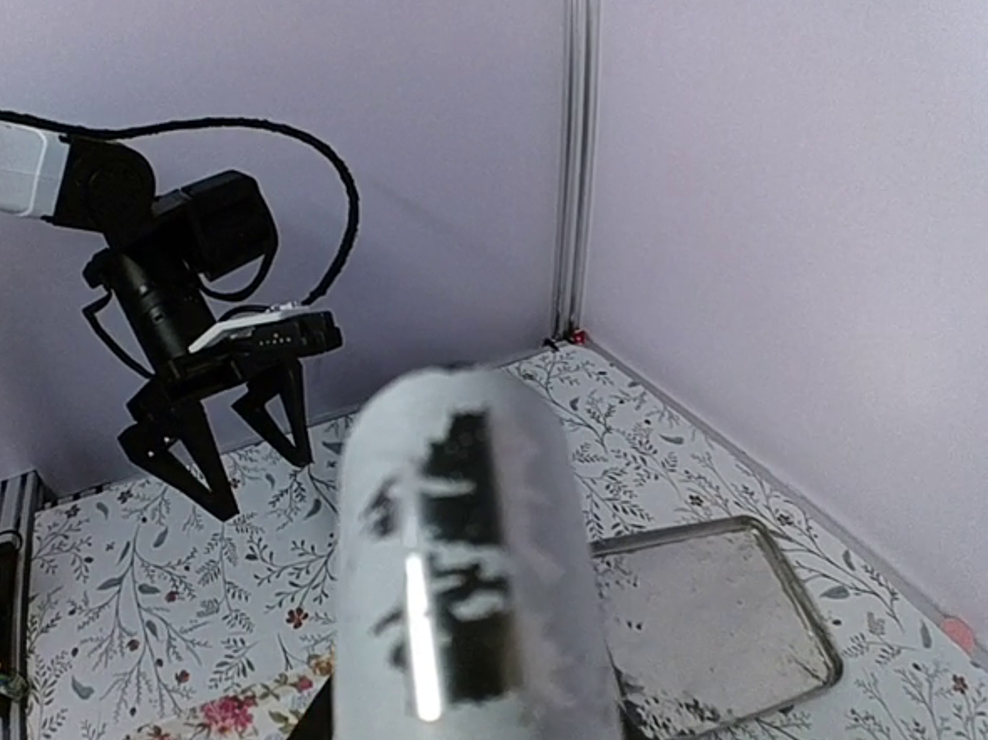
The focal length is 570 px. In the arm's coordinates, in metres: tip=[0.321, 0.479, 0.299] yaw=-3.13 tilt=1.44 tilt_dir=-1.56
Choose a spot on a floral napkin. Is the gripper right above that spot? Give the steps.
Floral napkin: at (226, 737)
Going straight down, the gripper lands at: (462, 674)
Gap right in the picture ~ -0.166 m
Gap up in the picture ~ 0.089 m, ignoring height (the point only appears below the landing spot because of the viewpoint)
Picture right, in the arm's axes = (cos(yaw), sin(yaw)) = (cos(-3.13), sin(-3.13)) = (-1.000, -0.012)
Picture up, in the arm's axes = (-sin(yaw), cos(yaw)) = (0.012, -1.000)
Move = gap right * picture right + gap up * picture up = -0.166 * (-1.000, -0.012) + 0.089 * (0.012, -1.000) = (0.167, -0.087) m
New position = tip + move = (0.321, 0.479) + (0.167, -0.087) = (0.488, 0.392) m
Distance to move = sqrt(0.167**2 + (-0.087)**2) = 0.188 m
Lined up (within 0.02 m)? 0.188 >= 0.02, so no
